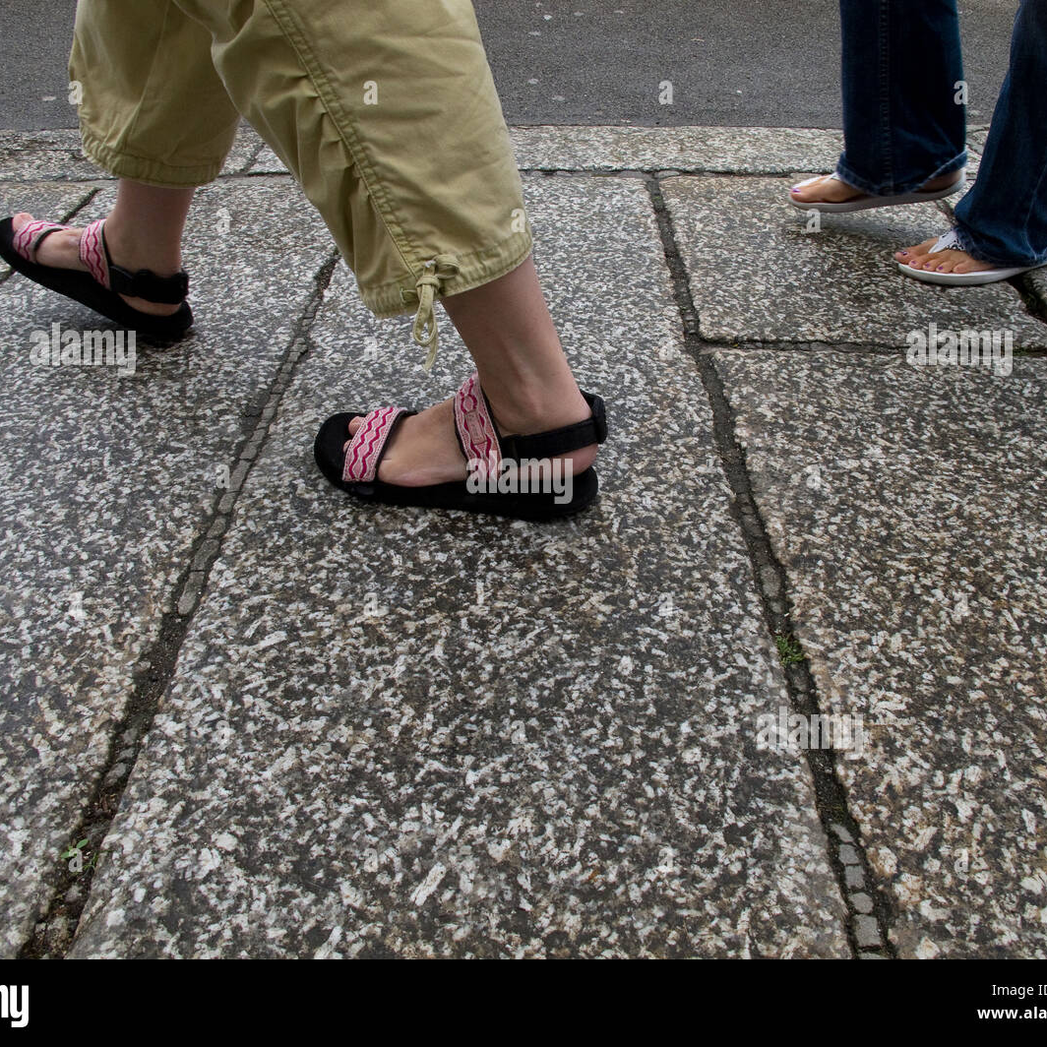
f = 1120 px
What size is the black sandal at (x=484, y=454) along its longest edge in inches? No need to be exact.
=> 10 in
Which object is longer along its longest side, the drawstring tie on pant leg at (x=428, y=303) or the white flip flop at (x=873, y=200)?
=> the white flip flop
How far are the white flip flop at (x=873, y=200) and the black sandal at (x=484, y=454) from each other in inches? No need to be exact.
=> 33 in
